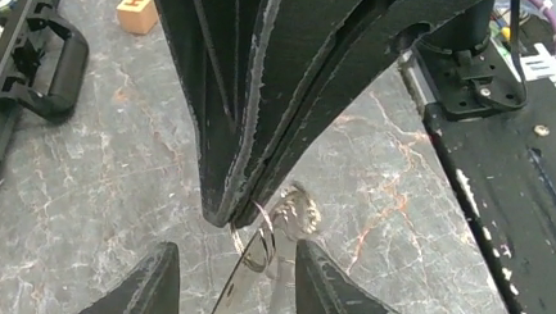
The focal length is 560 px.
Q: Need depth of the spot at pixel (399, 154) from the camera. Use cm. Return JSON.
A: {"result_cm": 46.1}
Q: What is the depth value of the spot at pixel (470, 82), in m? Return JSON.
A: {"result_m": 0.497}
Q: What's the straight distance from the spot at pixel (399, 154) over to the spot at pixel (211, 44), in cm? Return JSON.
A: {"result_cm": 34.5}
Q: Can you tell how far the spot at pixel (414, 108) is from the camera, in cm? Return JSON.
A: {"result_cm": 49.6}
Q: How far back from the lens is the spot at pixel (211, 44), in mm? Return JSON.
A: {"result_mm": 137}
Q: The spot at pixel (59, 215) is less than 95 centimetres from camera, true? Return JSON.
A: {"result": true}
